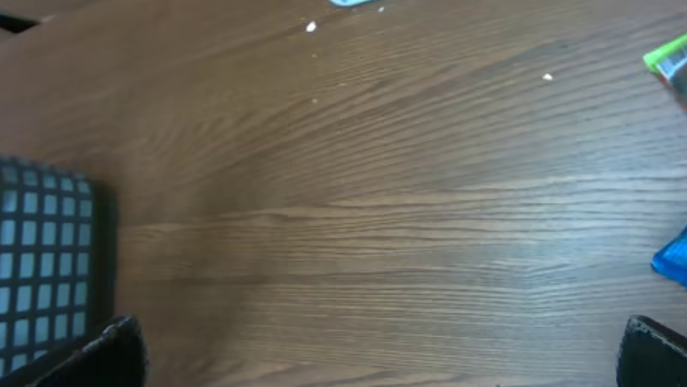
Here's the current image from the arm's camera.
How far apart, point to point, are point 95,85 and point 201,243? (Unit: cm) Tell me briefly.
35.0 cm

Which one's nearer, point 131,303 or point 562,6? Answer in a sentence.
Point 562,6 is in front.

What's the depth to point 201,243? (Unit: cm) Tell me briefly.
Maybe 61.5 cm.

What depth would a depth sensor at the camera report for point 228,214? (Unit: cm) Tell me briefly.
Roughly 59.6 cm from the viewpoint.

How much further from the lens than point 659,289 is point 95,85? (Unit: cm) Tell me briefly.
About 42.1 cm further away.

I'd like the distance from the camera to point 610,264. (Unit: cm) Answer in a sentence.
The camera is 37.3 cm from point 610,264.

